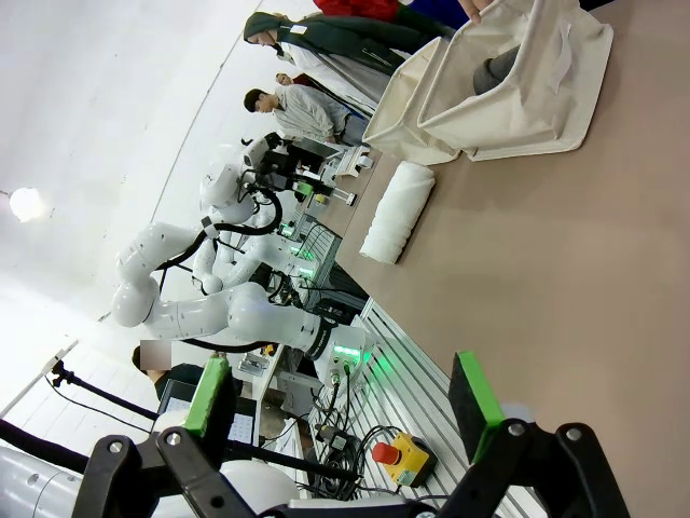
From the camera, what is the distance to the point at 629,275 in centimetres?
28.3

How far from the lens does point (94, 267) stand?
398.5 cm

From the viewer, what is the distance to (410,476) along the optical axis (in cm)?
62.0

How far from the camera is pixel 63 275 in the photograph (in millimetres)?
3866

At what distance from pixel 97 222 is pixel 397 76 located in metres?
4.272

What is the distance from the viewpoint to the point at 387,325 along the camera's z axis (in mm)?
1033

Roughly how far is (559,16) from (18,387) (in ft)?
11.448

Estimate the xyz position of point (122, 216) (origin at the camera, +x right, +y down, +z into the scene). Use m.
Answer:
(-2.588, -0.590, 3.995)

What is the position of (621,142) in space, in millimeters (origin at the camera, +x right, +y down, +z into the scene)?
(297, -134, 333)

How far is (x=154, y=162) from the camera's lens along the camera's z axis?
399.3 centimetres

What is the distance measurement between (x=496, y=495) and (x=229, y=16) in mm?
5070

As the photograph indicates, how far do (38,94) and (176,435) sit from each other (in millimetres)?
5342

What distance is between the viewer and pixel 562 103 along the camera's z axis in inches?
15.19

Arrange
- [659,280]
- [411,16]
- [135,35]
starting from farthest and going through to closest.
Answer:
[135,35]
[411,16]
[659,280]

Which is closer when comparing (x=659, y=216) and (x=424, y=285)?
(x=659, y=216)

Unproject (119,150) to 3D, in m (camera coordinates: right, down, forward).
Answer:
(-2.606, -1.341, 3.833)

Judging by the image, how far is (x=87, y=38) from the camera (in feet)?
11.069

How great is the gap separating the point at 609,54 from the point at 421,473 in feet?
2.395

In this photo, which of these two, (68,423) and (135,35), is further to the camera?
(135,35)

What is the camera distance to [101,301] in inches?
157.49

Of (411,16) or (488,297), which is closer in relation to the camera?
(488,297)

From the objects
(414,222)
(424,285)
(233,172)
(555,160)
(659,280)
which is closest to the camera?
(659,280)

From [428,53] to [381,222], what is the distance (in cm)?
38.7
